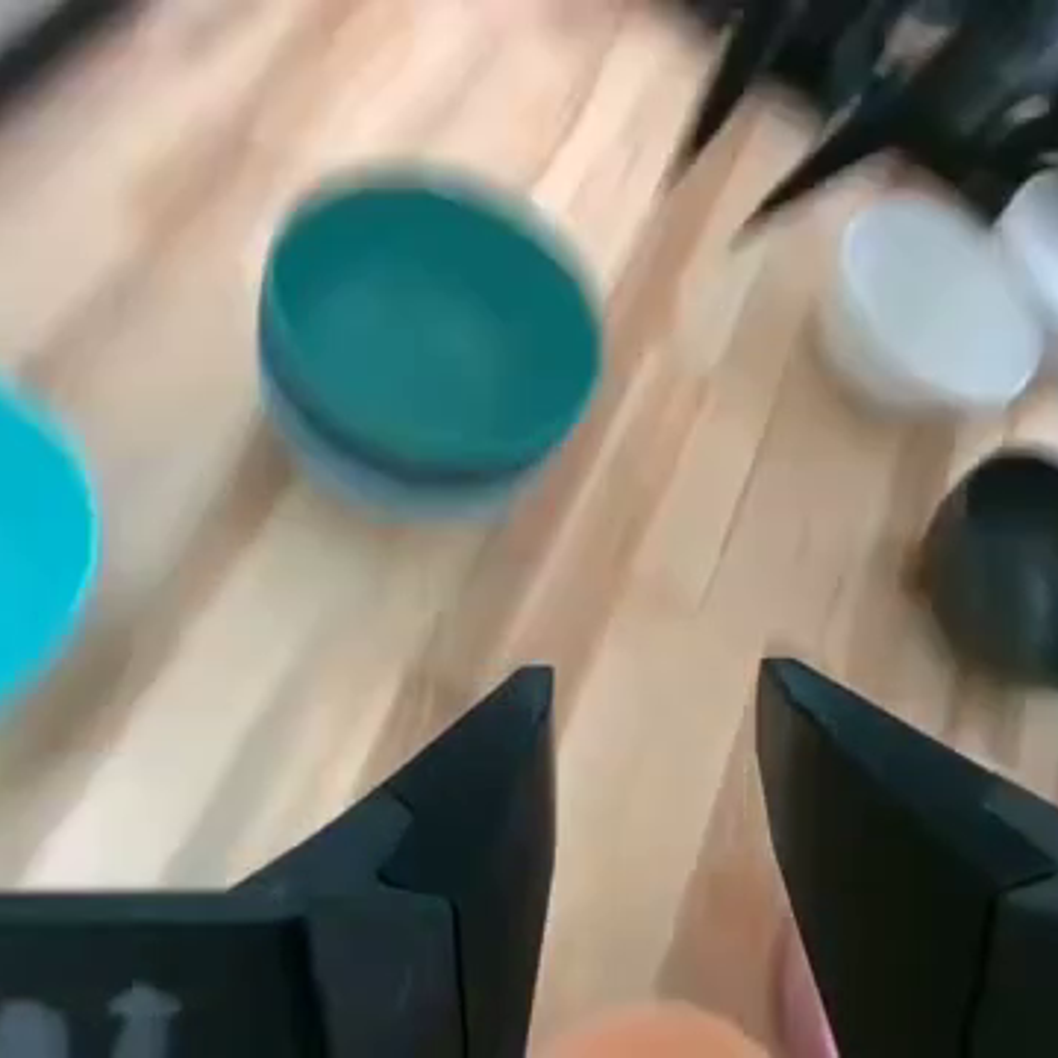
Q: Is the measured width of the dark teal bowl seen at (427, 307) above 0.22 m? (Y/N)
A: N
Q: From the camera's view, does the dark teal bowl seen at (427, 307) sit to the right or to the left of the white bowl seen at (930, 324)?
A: Left
